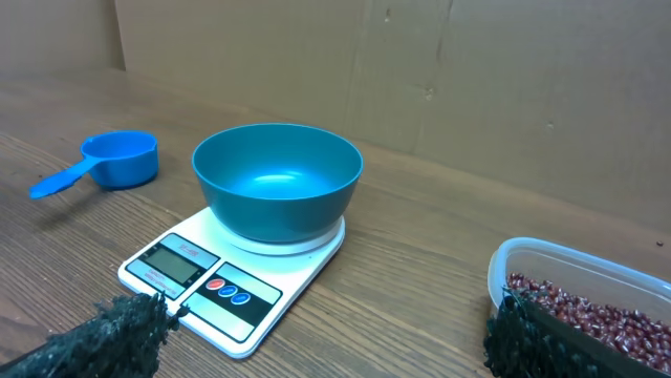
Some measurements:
If the image were mistakenly rotated a full 360 degrees, which side of centre would the display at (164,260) land on, left or right?
1: left 2: right
1
For someone facing the lens head-on, which arm, right or left, would have to reach across their body to touch the display?
1: right 2: left
2
